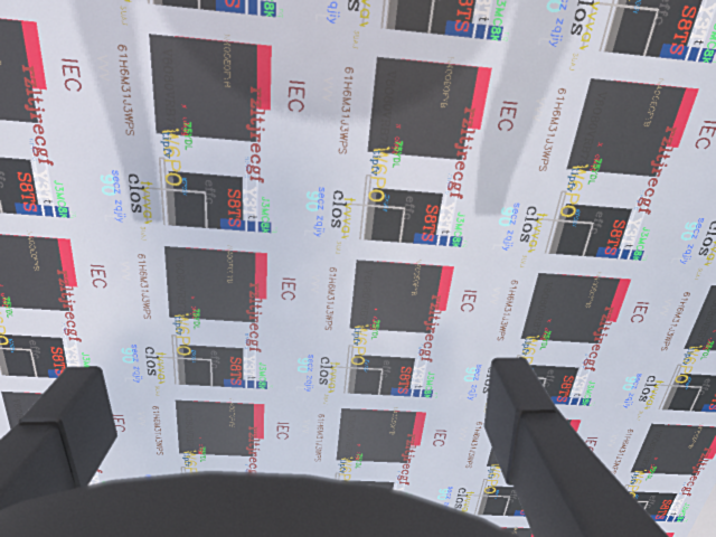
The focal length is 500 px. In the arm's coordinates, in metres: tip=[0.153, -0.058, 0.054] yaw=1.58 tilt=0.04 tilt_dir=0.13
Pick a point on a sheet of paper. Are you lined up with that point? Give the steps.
Sheet of paper: at (366, 234)
Where the gripper would land: (310, 303)
Gap right in the image ≈ 0.017 m
Gap up in the image ≈ 0.022 m
Image right, in the arm's axes = (cos(yaw), sin(yaw)) = (cos(1.58), sin(1.58)) = (-0.009, 1.000)
Image up, in the arm's axes = (-sin(yaw), cos(yaw)) = (-1.000, -0.009)
Move = gap right × image right + gap up × image up = 0.017 × (-0.009, 1.000) + 0.022 × (-1.000, -0.009) = (-0.022, 0.017) m
New position = tip + move = (0.153, -0.058) + (-0.022, 0.017) = (0.131, -0.041) m
Distance to move = √((-0.022)² + 0.017²) = 0.028 m
Lined up (within 0.02 m)? 0.028 ≥ 0.02, so no
